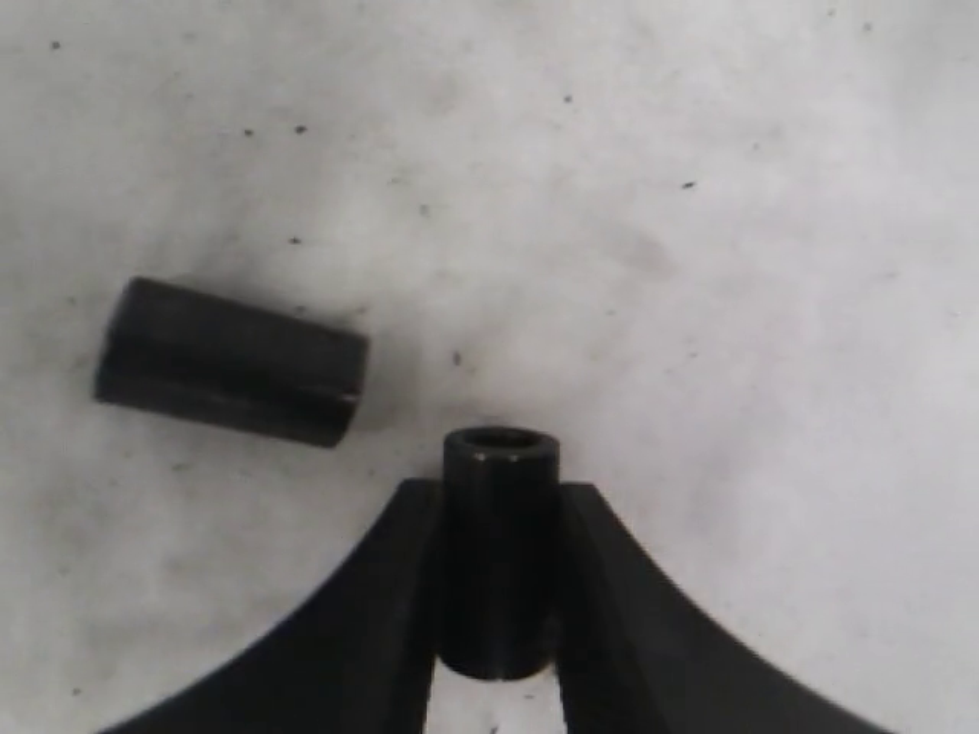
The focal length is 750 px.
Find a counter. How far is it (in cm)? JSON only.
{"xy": [735, 228], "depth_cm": 14.8}
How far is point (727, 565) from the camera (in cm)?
15.3
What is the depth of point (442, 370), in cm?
13.1
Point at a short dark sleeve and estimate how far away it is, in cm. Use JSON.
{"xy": [499, 583], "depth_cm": 10.7}
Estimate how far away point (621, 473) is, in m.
0.144
